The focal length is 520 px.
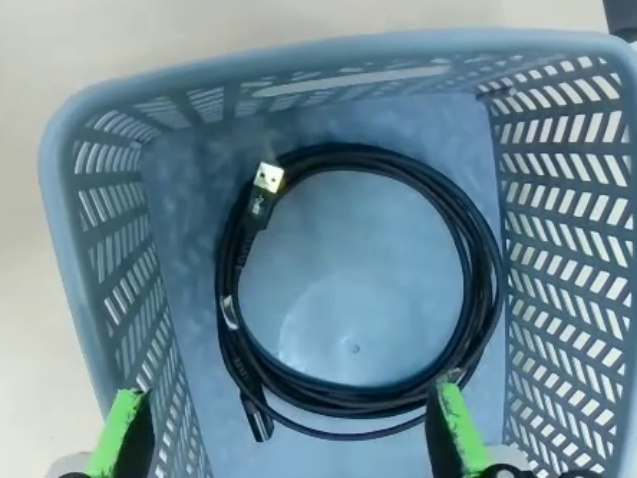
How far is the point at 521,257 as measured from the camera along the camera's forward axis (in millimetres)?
286

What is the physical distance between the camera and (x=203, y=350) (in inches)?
11.18

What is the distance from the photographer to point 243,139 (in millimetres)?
268

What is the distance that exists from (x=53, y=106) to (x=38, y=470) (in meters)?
0.229

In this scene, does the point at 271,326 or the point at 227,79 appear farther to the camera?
the point at 271,326

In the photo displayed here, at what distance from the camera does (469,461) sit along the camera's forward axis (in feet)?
0.328

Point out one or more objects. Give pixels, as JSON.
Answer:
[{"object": "black cable", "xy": [362, 292]}]

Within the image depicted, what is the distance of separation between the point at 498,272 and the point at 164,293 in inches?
7.55

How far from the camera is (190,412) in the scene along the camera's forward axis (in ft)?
0.899

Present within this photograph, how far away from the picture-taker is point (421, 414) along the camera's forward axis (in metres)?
0.318

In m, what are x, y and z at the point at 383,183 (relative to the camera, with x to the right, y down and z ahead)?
(0.036, -0.031, 0.286)

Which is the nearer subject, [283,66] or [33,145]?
[283,66]

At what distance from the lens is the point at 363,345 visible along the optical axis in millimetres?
302

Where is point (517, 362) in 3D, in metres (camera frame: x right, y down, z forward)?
(0.127, 0.077, 0.307)

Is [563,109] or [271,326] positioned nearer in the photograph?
[563,109]

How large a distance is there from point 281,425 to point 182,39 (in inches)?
9.09

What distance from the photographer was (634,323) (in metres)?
0.197

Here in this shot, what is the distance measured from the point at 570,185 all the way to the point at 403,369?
0.489ft
